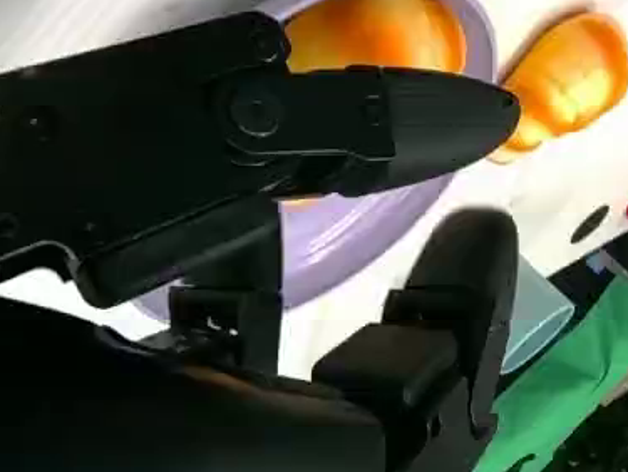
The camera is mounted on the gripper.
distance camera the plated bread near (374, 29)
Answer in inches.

Close to 9.6 in.

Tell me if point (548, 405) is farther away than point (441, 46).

yes

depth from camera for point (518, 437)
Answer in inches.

Approximately 37.2 in.

